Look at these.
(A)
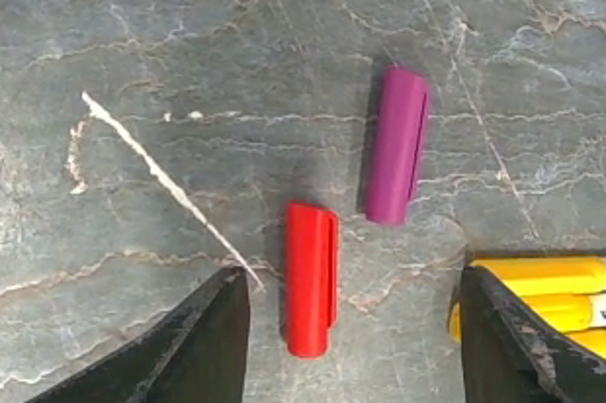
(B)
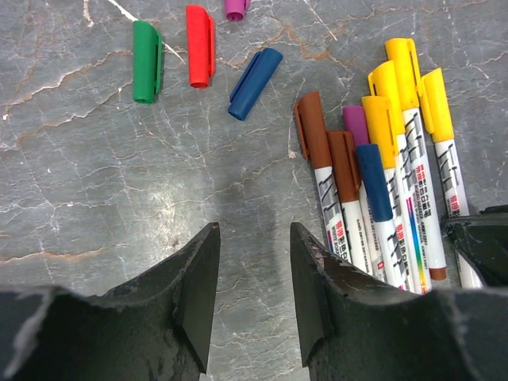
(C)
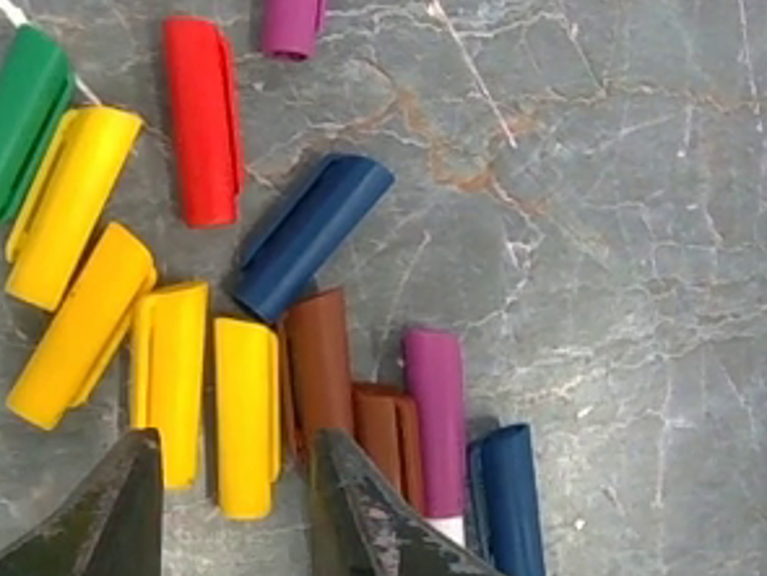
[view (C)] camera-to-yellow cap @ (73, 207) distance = 7.7 inches
